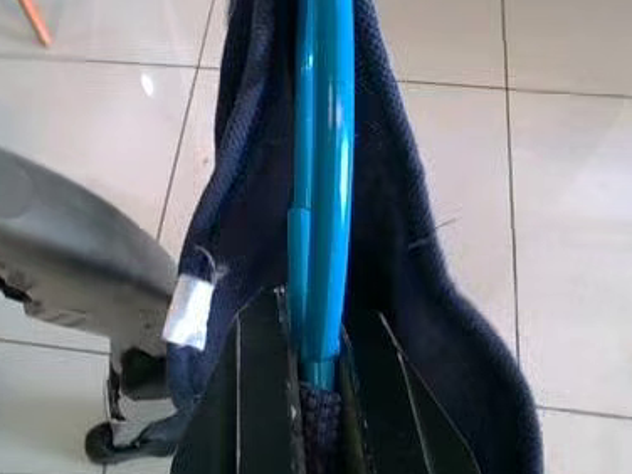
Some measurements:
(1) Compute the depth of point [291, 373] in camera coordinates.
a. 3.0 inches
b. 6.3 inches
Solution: a
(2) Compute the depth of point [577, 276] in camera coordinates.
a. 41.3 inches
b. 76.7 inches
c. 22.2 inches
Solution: a
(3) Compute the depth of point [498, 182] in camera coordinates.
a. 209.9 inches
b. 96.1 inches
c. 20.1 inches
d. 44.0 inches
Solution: d
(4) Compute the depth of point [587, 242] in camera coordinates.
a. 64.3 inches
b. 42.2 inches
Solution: b
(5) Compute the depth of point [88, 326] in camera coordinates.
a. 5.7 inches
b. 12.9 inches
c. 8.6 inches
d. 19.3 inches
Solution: d
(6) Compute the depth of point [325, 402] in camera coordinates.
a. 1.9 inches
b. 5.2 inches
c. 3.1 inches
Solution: c
